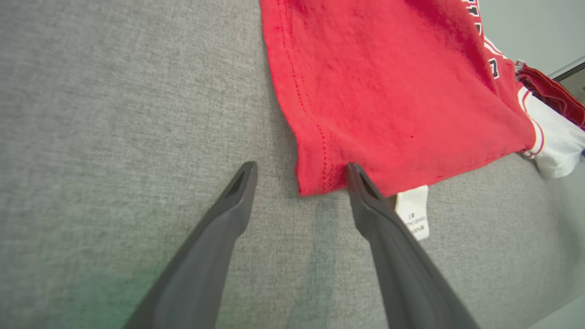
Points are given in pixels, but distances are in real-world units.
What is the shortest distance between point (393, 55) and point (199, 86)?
13.5 centimetres

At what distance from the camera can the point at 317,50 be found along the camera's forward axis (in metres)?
0.133

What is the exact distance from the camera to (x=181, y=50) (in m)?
0.101

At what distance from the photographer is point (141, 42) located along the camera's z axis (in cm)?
9.4

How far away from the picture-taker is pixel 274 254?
96mm

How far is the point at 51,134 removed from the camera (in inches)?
2.89

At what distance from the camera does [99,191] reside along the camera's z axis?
3.00 inches

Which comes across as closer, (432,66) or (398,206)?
(398,206)

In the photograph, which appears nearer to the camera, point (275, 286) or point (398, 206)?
point (275, 286)

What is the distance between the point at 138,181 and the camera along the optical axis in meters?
0.081

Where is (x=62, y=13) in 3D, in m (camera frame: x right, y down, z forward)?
(-0.093, -0.059, 0.084)

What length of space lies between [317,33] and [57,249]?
0.156 metres

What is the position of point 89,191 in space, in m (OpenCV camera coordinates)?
(-0.070, 0.012, 0.075)

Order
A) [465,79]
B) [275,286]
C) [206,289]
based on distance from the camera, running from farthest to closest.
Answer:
[465,79], [275,286], [206,289]

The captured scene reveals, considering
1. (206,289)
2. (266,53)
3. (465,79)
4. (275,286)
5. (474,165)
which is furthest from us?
(465,79)

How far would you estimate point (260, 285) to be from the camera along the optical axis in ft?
0.299

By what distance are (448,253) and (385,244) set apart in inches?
4.13

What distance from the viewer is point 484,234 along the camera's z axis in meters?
0.159

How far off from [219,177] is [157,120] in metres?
0.033

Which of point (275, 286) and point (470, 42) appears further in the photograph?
point (470, 42)

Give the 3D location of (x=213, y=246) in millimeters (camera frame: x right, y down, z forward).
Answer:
(-24, 27, 67)

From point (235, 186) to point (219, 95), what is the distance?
0.147ft

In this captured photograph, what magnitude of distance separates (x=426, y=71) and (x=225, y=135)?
165 mm
